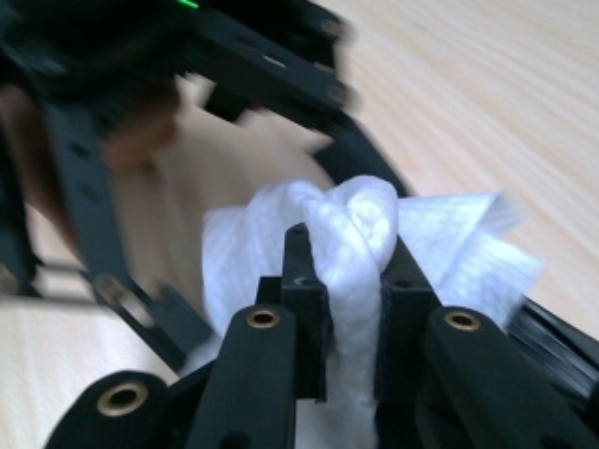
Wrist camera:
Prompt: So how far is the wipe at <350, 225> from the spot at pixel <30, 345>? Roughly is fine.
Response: Roughly 13 cm.

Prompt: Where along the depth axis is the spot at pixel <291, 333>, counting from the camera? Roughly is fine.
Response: Roughly 6 cm.

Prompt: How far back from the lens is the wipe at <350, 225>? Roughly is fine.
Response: I'd say 8 cm.

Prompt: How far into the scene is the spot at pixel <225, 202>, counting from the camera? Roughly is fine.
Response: 18 cm.

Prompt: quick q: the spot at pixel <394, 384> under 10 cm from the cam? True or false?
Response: True.

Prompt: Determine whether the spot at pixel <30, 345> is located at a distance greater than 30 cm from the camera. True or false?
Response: False.

